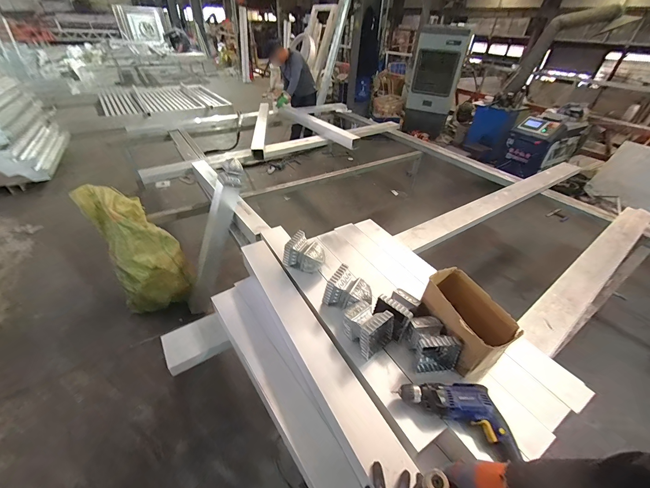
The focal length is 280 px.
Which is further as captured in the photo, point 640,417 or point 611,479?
point 640,417

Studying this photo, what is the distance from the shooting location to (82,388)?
138.8cm

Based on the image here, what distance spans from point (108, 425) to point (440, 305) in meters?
1.57

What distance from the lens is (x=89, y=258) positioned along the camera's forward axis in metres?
2.03

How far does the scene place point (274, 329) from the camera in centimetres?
95.3

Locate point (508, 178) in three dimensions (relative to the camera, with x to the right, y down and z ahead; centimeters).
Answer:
(145.5, -52.1, 220.5)

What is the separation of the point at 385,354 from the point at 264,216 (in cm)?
224.0

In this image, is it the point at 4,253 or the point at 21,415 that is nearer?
the point at 21,415

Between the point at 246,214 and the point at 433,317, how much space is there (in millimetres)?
1109

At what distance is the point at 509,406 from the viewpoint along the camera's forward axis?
2.268 ft

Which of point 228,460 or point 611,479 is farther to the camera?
point 228,460

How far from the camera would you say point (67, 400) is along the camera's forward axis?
1.34 metres

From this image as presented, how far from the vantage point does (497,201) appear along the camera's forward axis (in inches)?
74.00

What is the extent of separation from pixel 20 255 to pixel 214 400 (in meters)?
1.82

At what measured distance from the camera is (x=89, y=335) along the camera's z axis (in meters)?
1.61

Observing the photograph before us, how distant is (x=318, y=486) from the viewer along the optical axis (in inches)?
24.72

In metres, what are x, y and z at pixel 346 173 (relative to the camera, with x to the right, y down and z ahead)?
(0.196, -0.632, 2.507)

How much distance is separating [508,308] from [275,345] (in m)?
1.92

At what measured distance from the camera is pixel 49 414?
1290mm

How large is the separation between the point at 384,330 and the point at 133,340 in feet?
4.98

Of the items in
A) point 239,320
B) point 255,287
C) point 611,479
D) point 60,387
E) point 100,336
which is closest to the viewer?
point 611,479

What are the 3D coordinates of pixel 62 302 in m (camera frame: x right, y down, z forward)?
(-1.676, 0.373, 1.781)

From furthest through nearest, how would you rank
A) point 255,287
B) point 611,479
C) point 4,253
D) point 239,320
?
point 4,253
point 255,287
point 239,320
point 611,479
